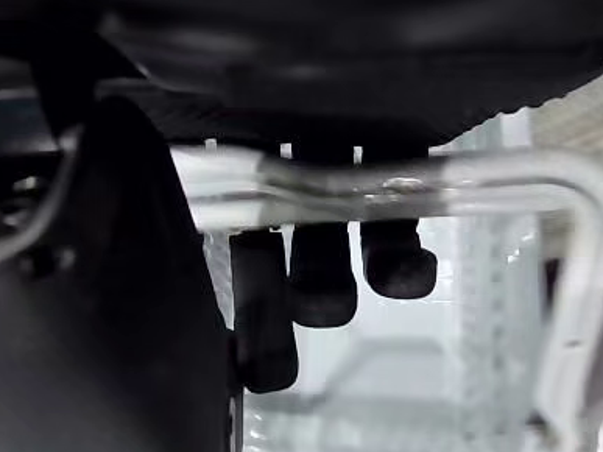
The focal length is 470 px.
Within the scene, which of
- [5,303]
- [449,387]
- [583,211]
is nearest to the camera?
[5,303]

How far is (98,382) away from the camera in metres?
0.055

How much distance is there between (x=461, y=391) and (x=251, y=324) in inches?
9.72

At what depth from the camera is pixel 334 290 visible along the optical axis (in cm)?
11.6

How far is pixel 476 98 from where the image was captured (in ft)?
0.207

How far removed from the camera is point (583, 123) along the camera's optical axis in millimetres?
605

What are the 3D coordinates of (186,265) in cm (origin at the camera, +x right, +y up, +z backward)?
(-1.6, -0.5, -6.6)

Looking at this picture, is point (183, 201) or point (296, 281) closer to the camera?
point (183, 201)

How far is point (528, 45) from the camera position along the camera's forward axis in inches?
2.12

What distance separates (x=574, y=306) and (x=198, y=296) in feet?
0.271

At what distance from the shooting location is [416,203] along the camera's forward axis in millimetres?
90

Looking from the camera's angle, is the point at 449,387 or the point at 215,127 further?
the point at 449,387

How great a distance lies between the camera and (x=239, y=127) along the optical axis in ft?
0.238

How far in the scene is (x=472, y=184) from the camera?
0.294 ft

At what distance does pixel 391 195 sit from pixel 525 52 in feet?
0.126

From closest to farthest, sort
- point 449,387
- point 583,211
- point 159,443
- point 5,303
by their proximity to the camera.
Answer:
point 5,303 < point 159,443 < point 583,211 < point 449,387

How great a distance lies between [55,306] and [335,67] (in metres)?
0.039

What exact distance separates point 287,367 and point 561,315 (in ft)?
0.214

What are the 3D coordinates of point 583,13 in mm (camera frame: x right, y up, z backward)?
(32, 24, -51)

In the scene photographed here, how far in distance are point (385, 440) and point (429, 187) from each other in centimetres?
30.6

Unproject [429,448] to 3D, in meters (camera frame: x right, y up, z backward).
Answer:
(0.090, -0.156, -0.328)

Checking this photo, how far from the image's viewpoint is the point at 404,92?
6.1 centimetres

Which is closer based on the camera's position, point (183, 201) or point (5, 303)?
point (5, 303)
